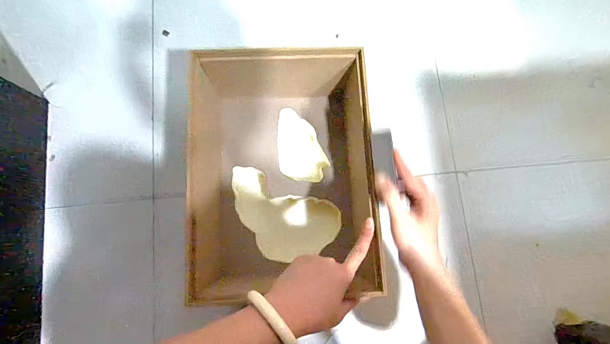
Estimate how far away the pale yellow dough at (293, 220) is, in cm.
55.1
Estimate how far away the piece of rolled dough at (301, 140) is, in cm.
57.0
